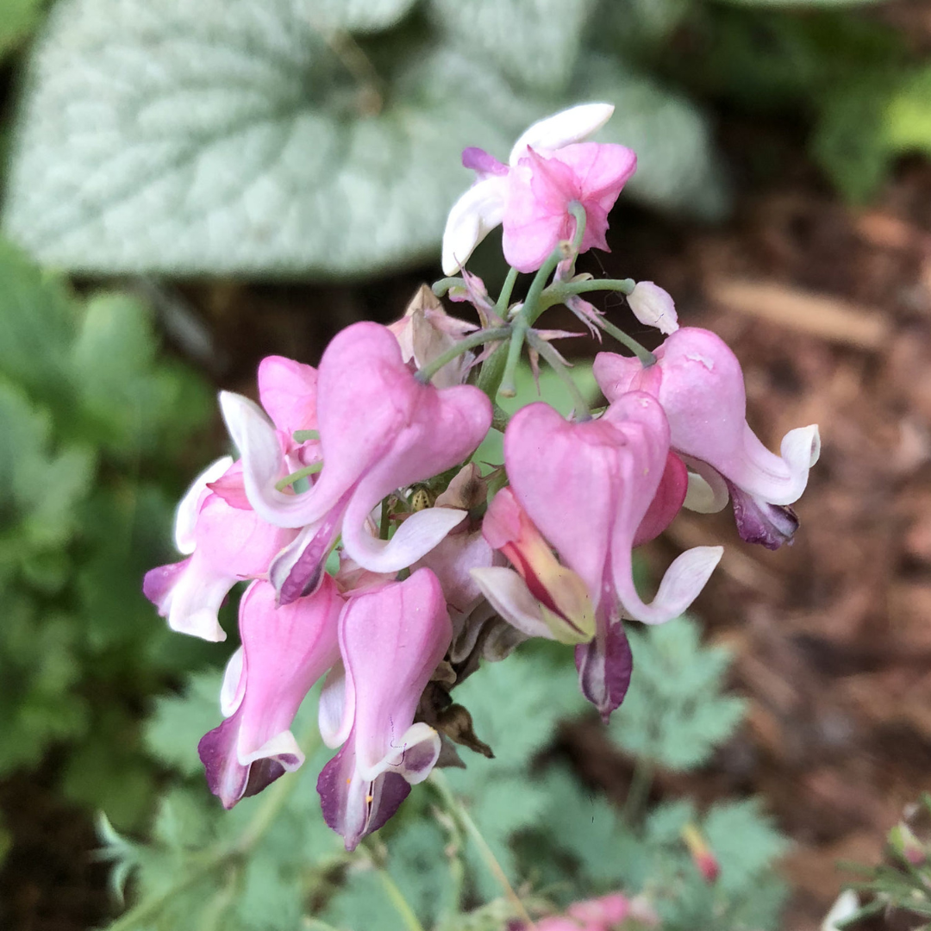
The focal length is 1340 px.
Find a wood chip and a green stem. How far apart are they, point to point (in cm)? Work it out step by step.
Wood chip: at (802, 312), depth ~ 32.6 cm
Green stem: at (461, 349), depth ~ 10.3 cm
Difference across the image ~ 8.7 cm
Depth difference = 32.6 - 10.3 = 22.3 cm
Total distance = sqrt(difference across the image**2 + depth difference**2) = sqrt(8.7**2 + 22.3**2) = 23.9 cm
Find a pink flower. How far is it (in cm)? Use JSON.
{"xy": [602, 521], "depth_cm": 10.0}
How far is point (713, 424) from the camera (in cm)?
10.7
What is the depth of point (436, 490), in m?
0.113
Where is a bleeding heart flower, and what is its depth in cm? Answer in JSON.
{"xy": [381, 702], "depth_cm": 10.6}
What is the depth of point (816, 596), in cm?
28.1
